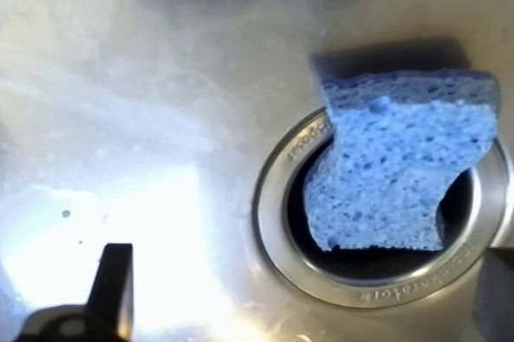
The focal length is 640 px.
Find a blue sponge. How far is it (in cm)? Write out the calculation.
Position in the image: (413, 117)
Opposite edges: (317, 160), (480, 160)
Span in the image = 480 − 317 = 163 px
Actual span ≈ 6.8 cm
Depth = focal length × actual span ÷ span in the image = 640 × 6.8 ÷ 163 = 26.7 cm
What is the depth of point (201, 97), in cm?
27.4
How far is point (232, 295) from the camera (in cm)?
32.8
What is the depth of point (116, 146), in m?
0.287
